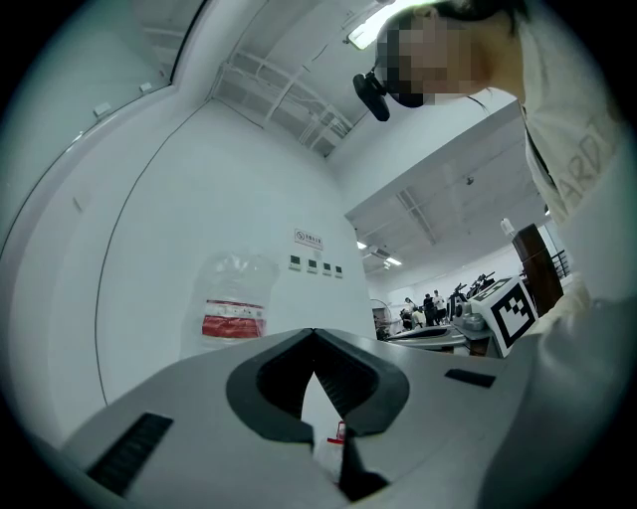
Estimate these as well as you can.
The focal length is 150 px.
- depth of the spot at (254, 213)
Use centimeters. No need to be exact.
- Looks like 87 centimeters.
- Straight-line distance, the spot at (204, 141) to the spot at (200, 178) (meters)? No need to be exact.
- 0.40 meters or so.
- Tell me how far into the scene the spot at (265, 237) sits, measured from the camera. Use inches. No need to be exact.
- That's 34 inches.
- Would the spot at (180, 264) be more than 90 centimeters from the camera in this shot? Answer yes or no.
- No.
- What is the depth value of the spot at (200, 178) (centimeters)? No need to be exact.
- I'd estimate 69 centimeters.
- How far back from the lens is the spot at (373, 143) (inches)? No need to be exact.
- I'd say 60 inches.
